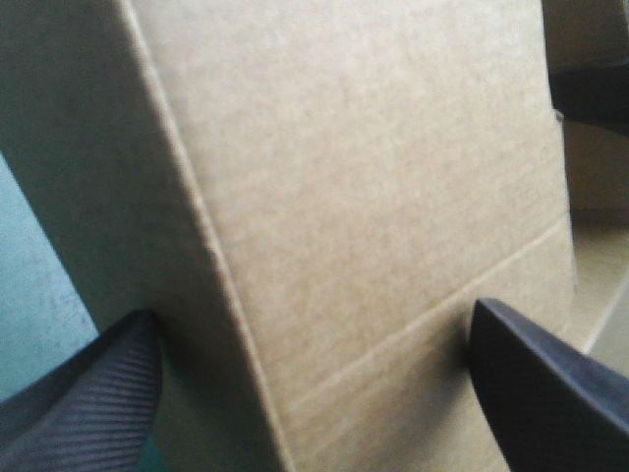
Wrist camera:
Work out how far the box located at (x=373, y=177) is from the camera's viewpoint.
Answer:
about 4.1 in
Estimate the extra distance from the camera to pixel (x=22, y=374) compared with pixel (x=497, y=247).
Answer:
about 7.8 in
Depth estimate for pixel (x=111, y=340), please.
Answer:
about 3.9 in
